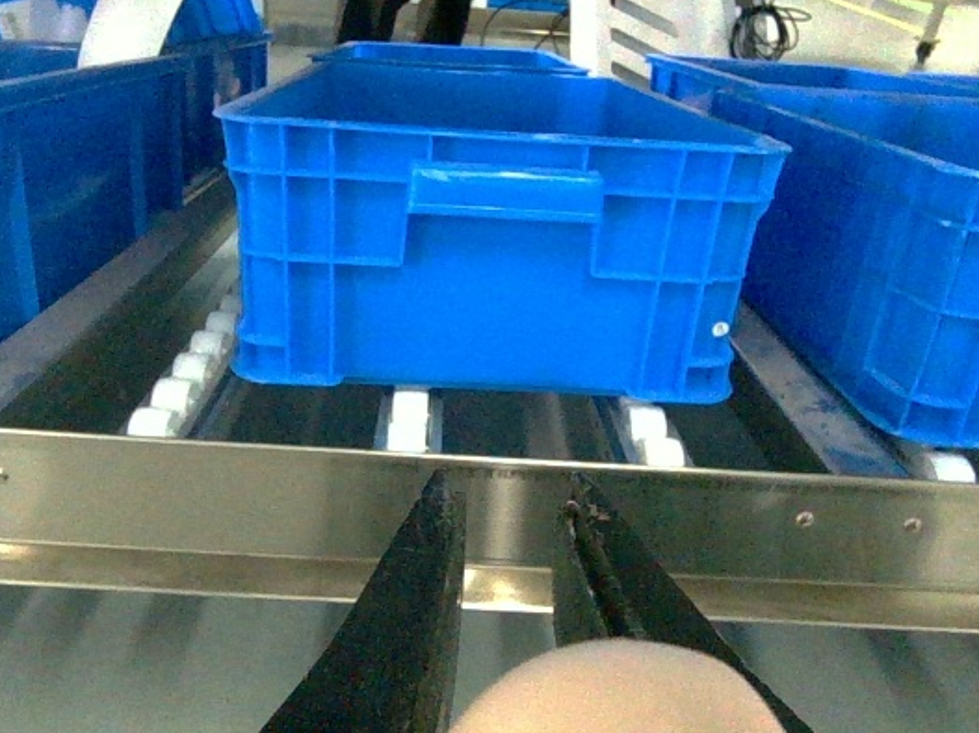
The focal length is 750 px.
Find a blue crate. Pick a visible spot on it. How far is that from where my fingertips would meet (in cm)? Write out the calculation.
Where the fingertips would meet: at (517, 470), depth: about 10.0 cm
Blue crate: at (537, 232), depth: about 42.2 cm
Forward = object depth - fingertip depth = 42.2 - 10.0 = 32.2 cm
Right of the fingertips: about 3.9 cm
Down from the fingertips: about -6.1 cm
Straight-line distance = sqrt(forward^2 + right^2 + down^2) = sqrt(32.2^2 + 3.9^2 + (-6.1)^2) = 33.0 cm
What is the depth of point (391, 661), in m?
0.067
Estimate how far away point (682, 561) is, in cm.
38.7
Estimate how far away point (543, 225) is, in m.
0.420
